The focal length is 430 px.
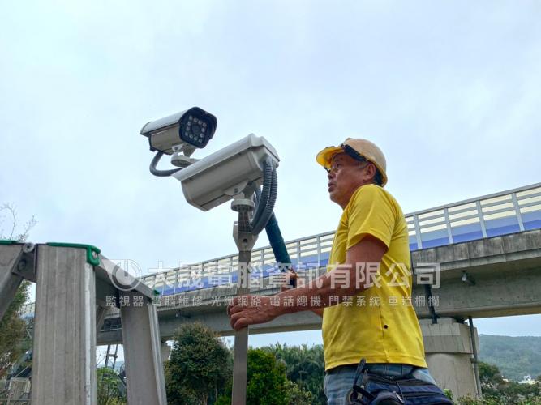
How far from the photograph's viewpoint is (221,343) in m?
12.8

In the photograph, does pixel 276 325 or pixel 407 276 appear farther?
pixel 276 325

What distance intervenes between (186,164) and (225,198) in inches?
23.2

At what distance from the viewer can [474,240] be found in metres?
8.76

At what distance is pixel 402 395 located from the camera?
4.82ft

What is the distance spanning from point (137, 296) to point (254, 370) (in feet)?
28.2

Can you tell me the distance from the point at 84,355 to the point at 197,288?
12.4 meters

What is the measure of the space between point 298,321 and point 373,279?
10.4 m

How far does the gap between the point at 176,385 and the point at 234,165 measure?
11348 millimetres

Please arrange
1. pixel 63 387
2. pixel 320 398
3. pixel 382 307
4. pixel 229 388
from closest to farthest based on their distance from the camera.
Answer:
pixel 63 387, pixel 382 307, pixel 229 388, pixel 320 398

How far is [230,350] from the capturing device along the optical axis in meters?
13.2

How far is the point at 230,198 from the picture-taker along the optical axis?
214 cm

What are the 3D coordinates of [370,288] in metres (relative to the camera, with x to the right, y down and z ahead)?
(0.41, 0.35, 1.74)

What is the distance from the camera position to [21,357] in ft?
35.9

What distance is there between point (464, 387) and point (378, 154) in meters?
8.80

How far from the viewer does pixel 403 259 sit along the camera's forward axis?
1890mm

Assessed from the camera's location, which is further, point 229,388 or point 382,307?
point 229,388

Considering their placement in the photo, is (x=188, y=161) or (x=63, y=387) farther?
(x=188, y=161)

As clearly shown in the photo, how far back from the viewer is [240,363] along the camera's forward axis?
69.3 inches

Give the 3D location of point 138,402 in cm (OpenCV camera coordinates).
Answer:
(-63, 95, 204)

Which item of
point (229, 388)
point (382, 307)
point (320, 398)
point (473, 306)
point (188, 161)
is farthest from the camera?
point (320, 398)

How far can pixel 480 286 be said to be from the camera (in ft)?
30.2

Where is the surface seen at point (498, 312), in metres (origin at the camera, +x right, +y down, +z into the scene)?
(5.00, 2.41, 9.41)
